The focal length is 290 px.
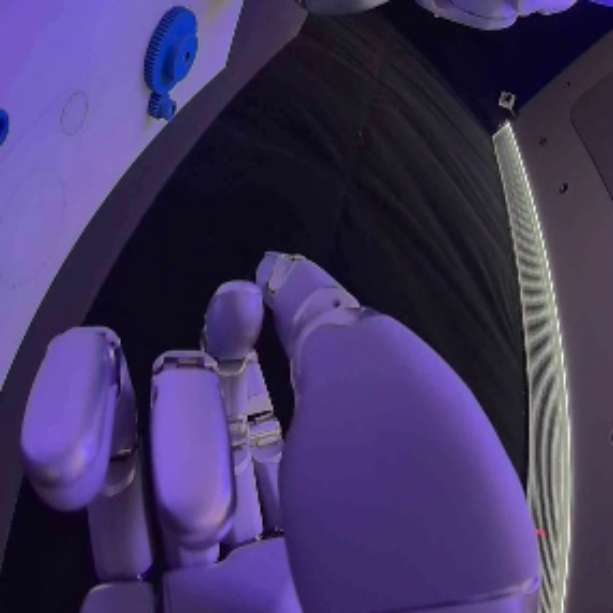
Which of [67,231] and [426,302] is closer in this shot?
[67,231]

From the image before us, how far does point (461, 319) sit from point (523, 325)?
2.542ft

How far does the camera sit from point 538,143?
2.018m

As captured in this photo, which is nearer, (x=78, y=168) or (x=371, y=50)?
(x=78, y=168)

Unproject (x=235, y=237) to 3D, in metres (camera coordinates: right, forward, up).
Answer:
(-0.177, 0.717, 0.142)

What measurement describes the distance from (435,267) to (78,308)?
116.1 cm

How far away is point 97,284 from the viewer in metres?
0.277

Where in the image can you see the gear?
(170, 48)

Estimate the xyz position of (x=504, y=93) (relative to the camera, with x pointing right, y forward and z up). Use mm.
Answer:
(2020, 2372, 1872)

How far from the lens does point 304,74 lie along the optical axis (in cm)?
107.9

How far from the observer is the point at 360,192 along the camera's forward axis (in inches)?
39.57

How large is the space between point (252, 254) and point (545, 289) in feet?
6.104

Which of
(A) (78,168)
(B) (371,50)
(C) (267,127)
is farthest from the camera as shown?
(B) (371,50)

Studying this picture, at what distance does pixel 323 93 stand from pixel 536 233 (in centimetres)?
175.6

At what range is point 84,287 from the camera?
25.2 cm

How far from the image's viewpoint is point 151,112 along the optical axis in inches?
8.67

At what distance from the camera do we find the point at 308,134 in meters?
0.967

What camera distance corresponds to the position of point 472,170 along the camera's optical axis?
1.736 metres
